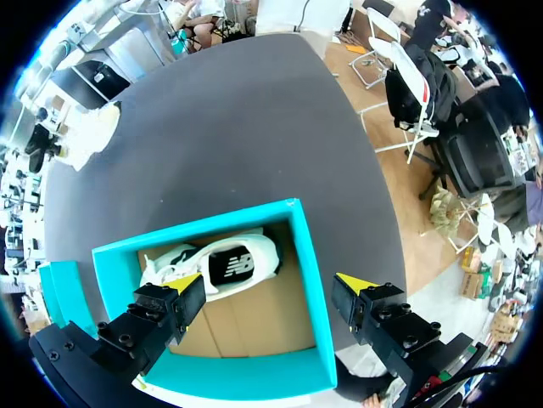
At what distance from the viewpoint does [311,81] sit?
0.385 m

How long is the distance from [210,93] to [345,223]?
0.458 meters

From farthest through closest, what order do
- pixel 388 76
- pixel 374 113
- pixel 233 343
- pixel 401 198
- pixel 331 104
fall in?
pixel 374 113
pixel 401 198
pixel 388 76
pixel 331 104
pixel 233 343

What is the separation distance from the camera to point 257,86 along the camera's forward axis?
38.6cm

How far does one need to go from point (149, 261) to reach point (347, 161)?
1.430 feet

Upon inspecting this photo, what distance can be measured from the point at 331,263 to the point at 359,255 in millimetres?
62

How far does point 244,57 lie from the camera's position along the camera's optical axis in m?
0.410

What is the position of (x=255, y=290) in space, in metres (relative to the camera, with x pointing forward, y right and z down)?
(0.314, -0.027, 0.154)

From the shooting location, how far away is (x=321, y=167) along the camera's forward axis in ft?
1.141

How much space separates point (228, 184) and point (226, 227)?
0.123m

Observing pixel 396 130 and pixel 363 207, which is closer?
pixel 363 207

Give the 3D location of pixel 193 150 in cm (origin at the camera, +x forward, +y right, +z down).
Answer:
(36.6, -17.4, -13.2)

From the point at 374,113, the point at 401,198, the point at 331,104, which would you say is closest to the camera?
the point at 331,104

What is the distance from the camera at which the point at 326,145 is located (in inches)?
13.96

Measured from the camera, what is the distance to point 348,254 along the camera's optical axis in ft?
1.054

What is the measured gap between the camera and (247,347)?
0.293 m

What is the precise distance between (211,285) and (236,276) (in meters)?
0.068

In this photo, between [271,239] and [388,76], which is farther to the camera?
[388,76]

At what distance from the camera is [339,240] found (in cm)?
32.6

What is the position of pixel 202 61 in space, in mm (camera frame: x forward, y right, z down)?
(418, -226, -490)

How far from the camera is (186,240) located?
1.014 feet

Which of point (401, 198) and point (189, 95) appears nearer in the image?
point (189, 95)

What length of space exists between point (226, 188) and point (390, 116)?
159.7cm
